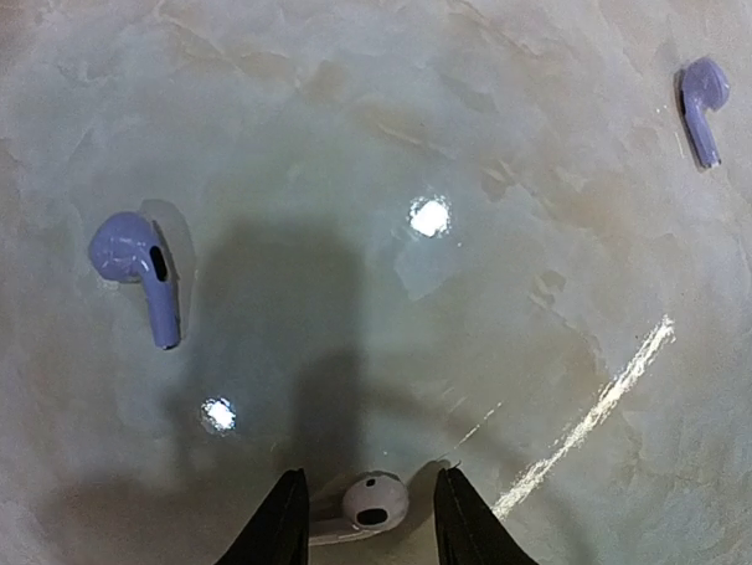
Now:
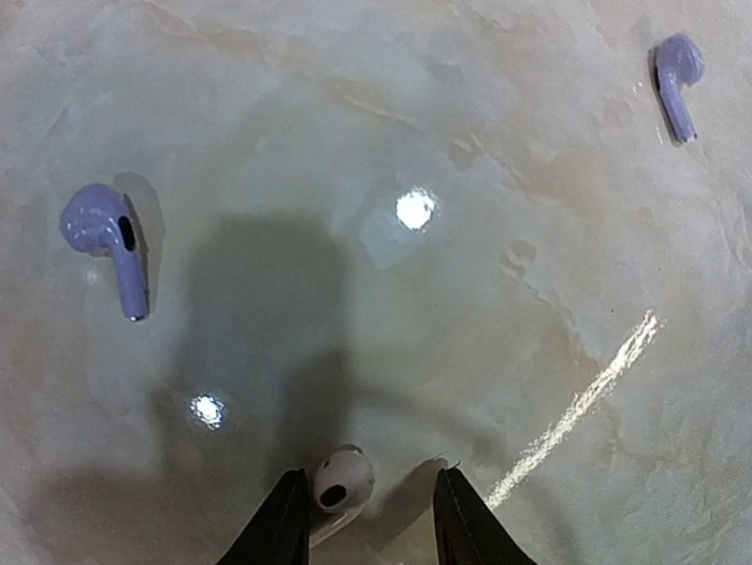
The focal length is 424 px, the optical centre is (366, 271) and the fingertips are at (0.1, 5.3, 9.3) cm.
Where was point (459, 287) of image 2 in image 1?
[490, 316]
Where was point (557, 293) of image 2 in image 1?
[584, 321]
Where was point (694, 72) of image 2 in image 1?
[719, 97]
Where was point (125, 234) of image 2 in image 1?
[157, 264]
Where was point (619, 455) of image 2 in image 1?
[639, 473]
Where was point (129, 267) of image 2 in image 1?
[161, 297]
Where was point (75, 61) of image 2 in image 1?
[98, 81]
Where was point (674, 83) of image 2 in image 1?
[699, 108]
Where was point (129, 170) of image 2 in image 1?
[158, 197]
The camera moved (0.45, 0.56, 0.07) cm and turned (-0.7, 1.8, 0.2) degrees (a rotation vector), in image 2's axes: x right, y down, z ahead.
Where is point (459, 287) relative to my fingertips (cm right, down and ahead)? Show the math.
In image 1: (490, 316)
Lens distortion: small
Corrected for the turn = (490, 316) rotated by (0.7, -1.8, -0.2) degrees = (476, 310)
Parallax in y = 310 − 287 = 23 px
Pixels from centre = 310 − 271 = 39 px
Depth = (focal length × move down − pixels from centre × move ahead) ÷ parallax = (424 × 0.56 − 39 × 0.07) ÷ 23 = (237.44 − 2.73) ÷ 23 = 234.71 ÷ 23 = 10.2 cm
Right of the camera = (x − centre x) × depth ÷ focal length = (459 − 366) × 10.2 ÷ 424 = 2.2 cm
Down from the camera = (y − centre y) × depth ÷ focal length = (287 − 271) × 10.2 ÷ 424 = 0.4 cm
Offset = (right, down, depth) − fingertips = (2.2, 0.4, 10.2) − (0.1, 5.3, 9.3) = (2.1, -4.9, 0.9) cm
Would closing now pinch that exact spot? no
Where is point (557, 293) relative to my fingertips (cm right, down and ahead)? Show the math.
In image 1: (584, 321)
Lens distortion: too large to triangulate
Estimated depth ≈ 9.7 cm
Right of the camera ≈ 4.7 cm
Down from the camera ≈ 0.5 cm
Offset = (right, down, depth) − fingertips = (4.7, 0.5, 9.7) − (0.1, 5.3, 9.3) = (4.6, -4.8, 0.4) cm
Would closing now pinch that exact spot? no
